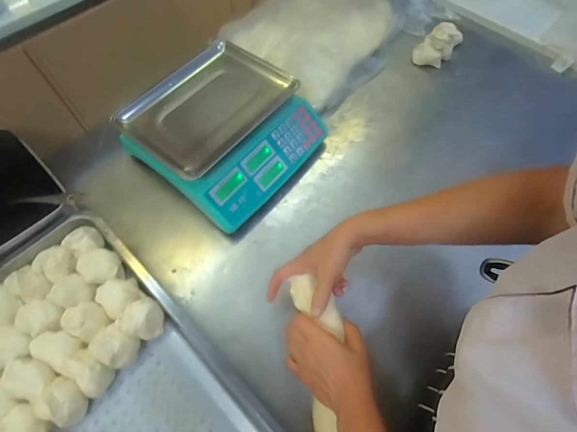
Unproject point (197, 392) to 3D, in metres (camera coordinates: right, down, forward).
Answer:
(-0.116, 0.225, 0.444)

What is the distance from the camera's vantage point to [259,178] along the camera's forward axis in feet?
1.94

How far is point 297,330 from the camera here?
44.1 cm

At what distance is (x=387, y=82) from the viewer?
2.465 ft

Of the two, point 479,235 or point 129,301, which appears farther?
point 129,301

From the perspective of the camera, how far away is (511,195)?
35.3cm

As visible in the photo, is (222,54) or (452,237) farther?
(222,54)

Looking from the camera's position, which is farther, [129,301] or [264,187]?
[264,187]

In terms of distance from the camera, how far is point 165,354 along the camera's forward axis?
1.522 feet

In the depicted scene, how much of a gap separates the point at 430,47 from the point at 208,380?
2.480 feet

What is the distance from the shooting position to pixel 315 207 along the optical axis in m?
0.62

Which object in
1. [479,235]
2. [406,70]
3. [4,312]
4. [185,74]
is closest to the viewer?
[479,235]

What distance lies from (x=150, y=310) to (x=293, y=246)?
23.9cm

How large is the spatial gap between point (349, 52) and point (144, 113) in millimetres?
435

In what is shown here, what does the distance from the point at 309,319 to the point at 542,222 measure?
0.27 meters

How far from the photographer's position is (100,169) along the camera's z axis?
0.68 meters

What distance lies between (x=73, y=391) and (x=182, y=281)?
19.2cm

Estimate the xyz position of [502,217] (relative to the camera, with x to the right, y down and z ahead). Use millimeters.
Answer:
(222, 1, 362)

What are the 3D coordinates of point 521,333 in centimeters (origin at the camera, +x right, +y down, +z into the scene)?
(13.6, 6.9, 20.3)

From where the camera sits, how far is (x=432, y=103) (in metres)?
0.72

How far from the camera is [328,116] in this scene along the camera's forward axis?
2.314 ft

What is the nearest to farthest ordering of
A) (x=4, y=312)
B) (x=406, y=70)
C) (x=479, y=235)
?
1. (x=479, y=235)
2. (x=4, y=312)
3. (x=406, y=70)

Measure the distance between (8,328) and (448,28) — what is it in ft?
3.04
